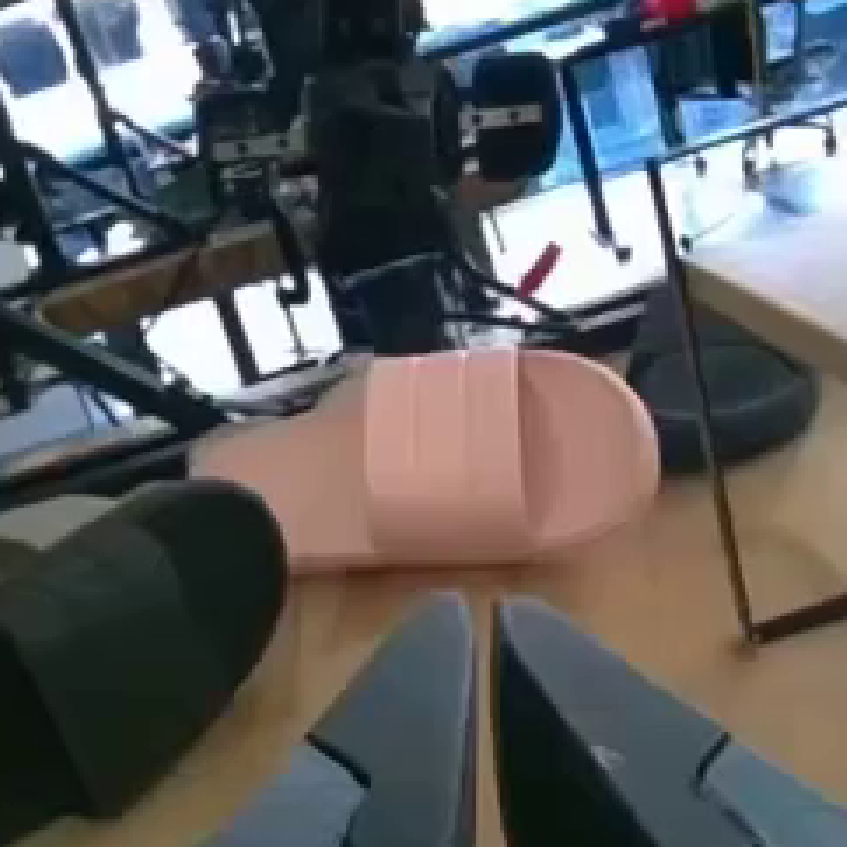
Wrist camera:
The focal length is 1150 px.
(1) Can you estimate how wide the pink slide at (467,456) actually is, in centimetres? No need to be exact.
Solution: Roughly 9cm.
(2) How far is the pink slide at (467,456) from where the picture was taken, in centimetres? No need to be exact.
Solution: Roughly 50cm.
